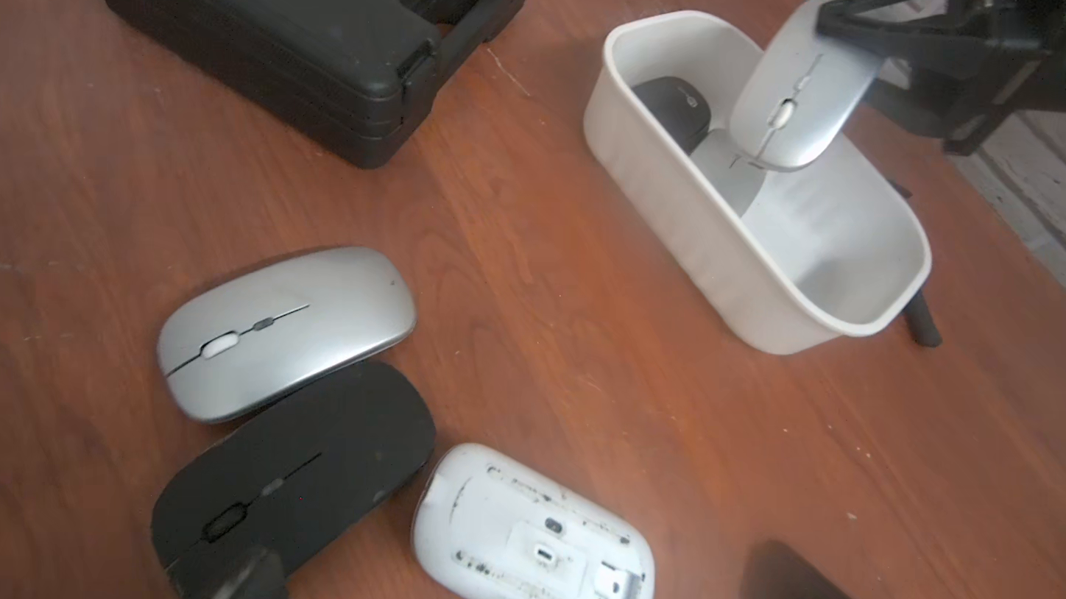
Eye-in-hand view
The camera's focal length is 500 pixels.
> If I'm looking through this camera, how far away is the silver mouse near [322, 308]? Round it.
About 0.23 m
> check: width of the silver mouse near [322, 308] < 0.1 m?
Yes
